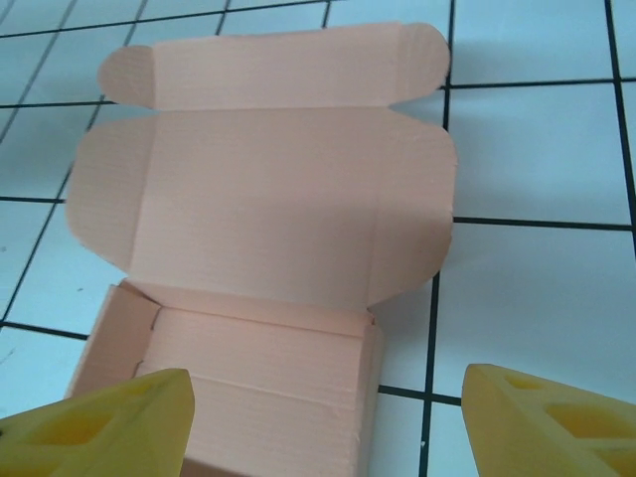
Tell me which of the point at (25,164) and the point at (515,141) is more distant from the lens.
1) the point at (25,164) 2) the point at (515,141)
-> 1
Do you think the point at (98,26) or the point at (92,339) is closer to the camera?
1) the point at (92,339) 2) the point at (98,26)
-> 1
depth of the point at (478,319)
1) 16.4 inches 2) 33.0 inches 3) 66.4 inches 4) 8.2 inches
-> 4
Give me the depth of the point at (367,356).
1) 17.7 inches 2) 3.8 inches 3) 8.2 inches
-> 3
What distance separates the point at (336,389) from the camera?
1) 8.3 inches 2) 2.1 inches 3) 4.2 inches
-> 1
